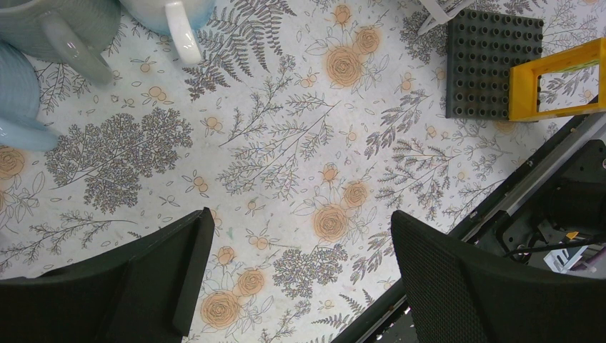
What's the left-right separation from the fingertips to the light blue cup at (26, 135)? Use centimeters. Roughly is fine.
20 to the left
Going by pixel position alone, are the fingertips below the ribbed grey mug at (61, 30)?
yes
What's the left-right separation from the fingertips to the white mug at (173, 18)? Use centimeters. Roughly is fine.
9 to the left
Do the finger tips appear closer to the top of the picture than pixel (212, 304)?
yes
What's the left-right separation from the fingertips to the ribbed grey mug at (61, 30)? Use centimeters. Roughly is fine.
17 to the left
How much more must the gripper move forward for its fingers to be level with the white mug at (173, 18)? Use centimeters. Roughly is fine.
15
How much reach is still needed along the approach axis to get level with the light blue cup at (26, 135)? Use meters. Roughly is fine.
0.08
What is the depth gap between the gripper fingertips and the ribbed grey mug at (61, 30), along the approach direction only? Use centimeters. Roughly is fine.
13
